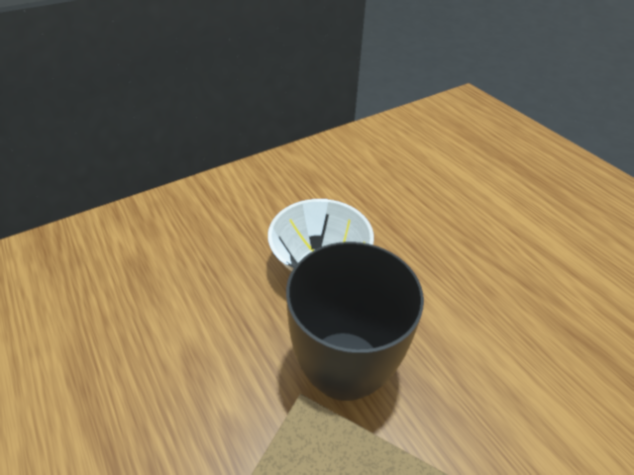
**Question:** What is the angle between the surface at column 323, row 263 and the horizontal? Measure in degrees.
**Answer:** ~89°

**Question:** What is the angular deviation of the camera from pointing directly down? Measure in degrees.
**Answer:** ~44°

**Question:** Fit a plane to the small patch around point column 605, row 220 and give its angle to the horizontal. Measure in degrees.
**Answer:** ~0°

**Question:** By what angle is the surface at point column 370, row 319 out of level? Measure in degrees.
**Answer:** ~75°

